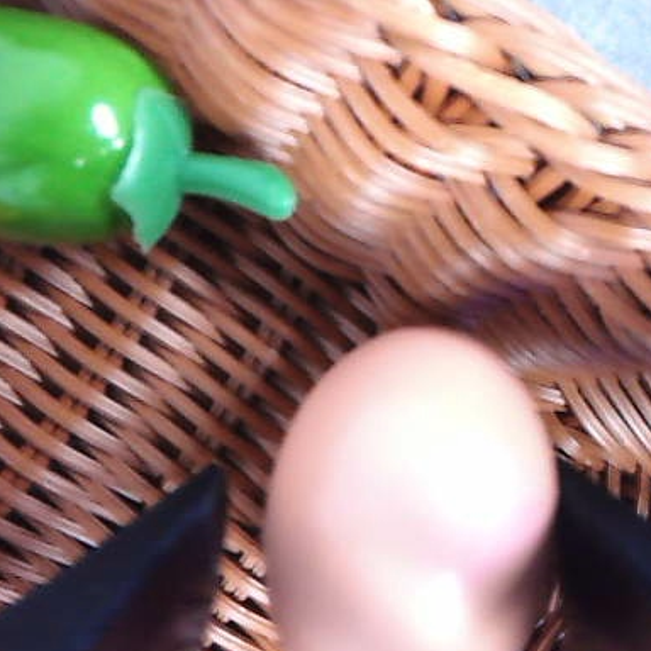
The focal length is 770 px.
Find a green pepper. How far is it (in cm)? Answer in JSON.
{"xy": [4, 127], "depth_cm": 9.7}
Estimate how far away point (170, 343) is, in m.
0.137
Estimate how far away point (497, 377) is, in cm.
11.1
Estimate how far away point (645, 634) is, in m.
0.086
